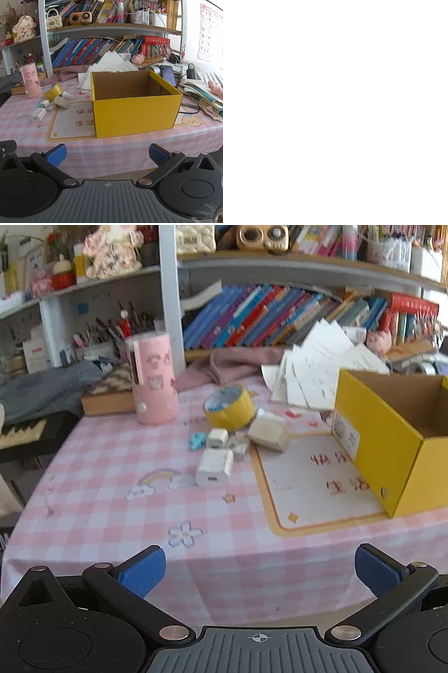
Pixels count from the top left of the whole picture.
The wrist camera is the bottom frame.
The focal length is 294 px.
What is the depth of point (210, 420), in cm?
47.9
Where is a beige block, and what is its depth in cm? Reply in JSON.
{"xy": [269, 432], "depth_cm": 42.9}
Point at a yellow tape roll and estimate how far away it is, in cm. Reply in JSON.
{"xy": [229, 408], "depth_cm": 45.4}
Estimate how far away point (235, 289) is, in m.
0.71
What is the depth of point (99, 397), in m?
0.54
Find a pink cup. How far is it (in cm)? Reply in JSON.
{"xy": [153, 378], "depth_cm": 46.9}
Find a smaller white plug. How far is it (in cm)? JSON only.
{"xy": [218, 438], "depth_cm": 43.8}
